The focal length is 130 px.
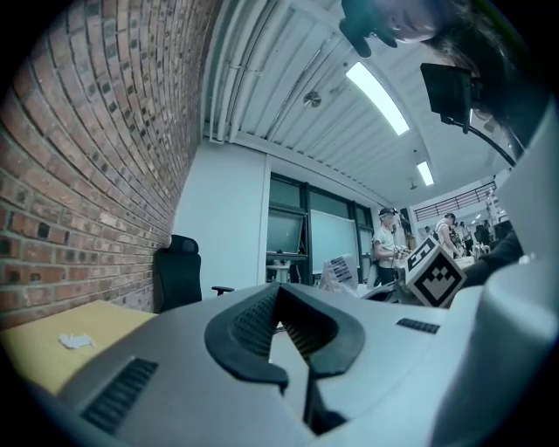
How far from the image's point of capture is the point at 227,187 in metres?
1.652

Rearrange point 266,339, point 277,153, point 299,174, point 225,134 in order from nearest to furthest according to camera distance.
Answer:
point 266,339
point 225,134
point 277,153
point 299,174

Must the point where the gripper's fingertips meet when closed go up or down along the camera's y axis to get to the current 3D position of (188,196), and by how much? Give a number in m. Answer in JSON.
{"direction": "up", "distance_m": 0.342}

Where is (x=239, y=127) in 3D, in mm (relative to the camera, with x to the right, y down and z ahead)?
(-590, -1483, 1782)

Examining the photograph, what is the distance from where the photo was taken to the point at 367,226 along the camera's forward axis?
3422 mm

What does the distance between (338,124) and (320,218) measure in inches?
69.86

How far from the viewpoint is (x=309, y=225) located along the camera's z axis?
7.932ft

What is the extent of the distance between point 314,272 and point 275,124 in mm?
2582

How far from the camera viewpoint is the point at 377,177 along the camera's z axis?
274.5 centimetres

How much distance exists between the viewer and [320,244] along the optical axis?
251.1cm

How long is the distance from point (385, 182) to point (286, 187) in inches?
106.67

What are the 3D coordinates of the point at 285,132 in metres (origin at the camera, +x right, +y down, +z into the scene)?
(0.127, -1.424, 1.881)

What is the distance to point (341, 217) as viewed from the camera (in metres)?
3.055

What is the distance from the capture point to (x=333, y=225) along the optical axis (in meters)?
2.824

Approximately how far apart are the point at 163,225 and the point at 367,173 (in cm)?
375.1

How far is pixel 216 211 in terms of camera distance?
4.964 ft

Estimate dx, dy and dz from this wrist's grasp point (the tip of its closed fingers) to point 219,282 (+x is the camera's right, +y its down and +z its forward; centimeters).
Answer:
(-65.1, 63.7, 121.9)

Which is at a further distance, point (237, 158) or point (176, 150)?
point (237, 158)

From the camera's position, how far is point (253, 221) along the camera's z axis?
5.593ft

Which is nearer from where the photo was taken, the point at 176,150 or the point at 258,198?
the point at 176,150

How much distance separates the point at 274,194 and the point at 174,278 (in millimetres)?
1999

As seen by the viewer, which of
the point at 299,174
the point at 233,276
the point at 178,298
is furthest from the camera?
the point at 299,174

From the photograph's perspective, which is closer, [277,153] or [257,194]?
[257,194]

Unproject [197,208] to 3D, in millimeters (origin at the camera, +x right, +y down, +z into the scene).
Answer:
(-938, -150, 1420)

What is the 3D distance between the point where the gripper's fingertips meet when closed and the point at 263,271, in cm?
160.0

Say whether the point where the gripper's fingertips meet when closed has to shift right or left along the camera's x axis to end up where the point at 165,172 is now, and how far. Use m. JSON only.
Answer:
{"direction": "left", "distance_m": 0.909}

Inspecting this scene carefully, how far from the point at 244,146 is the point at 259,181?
0.674 metres
